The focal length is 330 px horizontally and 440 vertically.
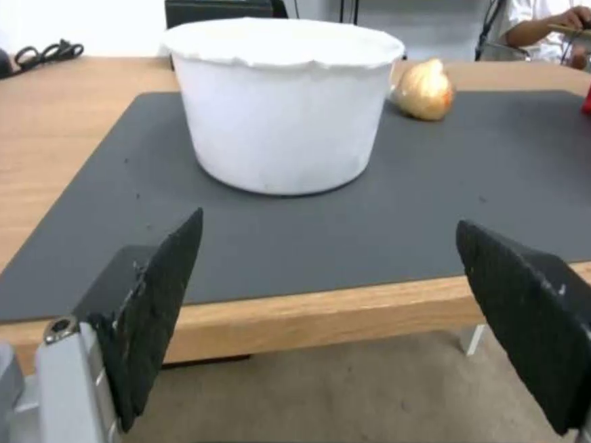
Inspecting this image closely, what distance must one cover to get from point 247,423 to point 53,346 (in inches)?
41.48

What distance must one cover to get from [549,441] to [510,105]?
35.18 inches

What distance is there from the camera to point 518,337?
0.093m

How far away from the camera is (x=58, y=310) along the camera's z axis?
8.12 inches

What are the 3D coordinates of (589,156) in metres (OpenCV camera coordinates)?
(0.382, -0.064, 0.414)

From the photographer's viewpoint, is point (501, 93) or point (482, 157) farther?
point (501, 93)

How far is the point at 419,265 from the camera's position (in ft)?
0.820

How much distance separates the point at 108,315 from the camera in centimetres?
7.8

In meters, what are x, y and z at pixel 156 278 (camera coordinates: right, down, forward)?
(-0.040, 0.013, 0.096)

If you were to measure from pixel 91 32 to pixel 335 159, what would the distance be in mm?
703

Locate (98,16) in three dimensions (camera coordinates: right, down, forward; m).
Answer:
(-0.431, -0.337, 0.730)

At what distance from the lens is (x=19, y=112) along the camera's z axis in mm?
468

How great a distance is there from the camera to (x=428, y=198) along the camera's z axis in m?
0.321

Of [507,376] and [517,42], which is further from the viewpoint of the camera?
[517,42]

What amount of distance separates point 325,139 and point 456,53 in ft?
11.269

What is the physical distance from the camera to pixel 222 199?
12.16 inches

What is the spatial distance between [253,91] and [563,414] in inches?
9.48

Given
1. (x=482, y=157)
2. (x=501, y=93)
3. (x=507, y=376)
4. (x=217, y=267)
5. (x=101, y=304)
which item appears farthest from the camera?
(x=507, y=376)

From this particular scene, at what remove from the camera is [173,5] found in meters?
0.625

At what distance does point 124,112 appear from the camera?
0.484 m

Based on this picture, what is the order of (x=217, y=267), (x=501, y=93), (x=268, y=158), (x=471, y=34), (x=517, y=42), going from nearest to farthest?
(x=217, y=267)
(x=268, y=158)
(x=501, y=93)
(x=517, y=42)
(x=471, y=34)

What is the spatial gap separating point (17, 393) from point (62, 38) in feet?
2.807

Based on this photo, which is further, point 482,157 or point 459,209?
point 482,157
